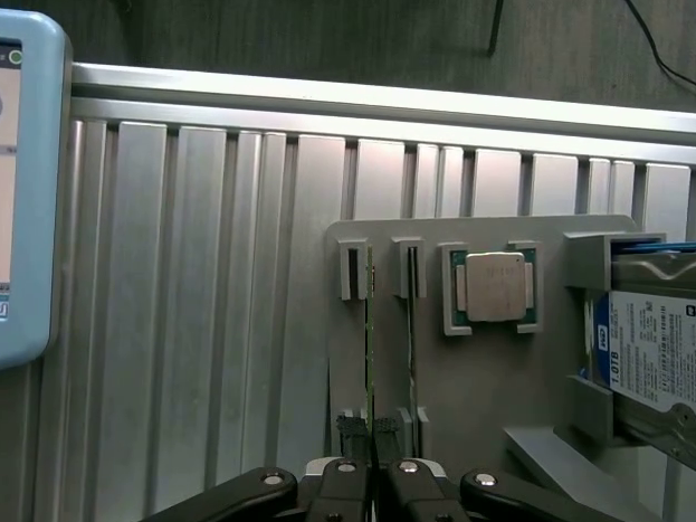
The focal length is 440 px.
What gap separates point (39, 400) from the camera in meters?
0.287

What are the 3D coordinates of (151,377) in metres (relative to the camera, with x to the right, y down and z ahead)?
(-0.130, 0.077, 0.288)

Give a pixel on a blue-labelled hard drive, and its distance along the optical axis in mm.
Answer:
(650, 351), 230 mm

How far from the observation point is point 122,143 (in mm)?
289

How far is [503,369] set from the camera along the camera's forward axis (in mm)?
293

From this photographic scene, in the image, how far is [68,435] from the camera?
0.938 feet

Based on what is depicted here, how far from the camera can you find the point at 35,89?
0.257 meters

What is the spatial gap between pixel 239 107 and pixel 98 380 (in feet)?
0.672

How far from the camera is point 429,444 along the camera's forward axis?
275 millimetres

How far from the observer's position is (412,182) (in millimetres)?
300

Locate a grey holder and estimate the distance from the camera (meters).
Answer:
(482, 386), 0.293 meters

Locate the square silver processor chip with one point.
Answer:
(495, 287)

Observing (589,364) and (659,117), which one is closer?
(589,364)

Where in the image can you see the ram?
[370, 341]

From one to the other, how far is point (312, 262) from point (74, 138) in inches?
6.96

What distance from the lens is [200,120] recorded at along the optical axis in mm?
292

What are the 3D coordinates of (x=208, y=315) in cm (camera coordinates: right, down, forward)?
(-9.2, 3.6, 29.0)

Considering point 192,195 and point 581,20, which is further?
point 581,20

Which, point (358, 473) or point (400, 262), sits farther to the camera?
point (400, 262)

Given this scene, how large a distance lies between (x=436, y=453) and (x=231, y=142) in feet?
0.818

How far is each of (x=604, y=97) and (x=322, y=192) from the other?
1.233 m
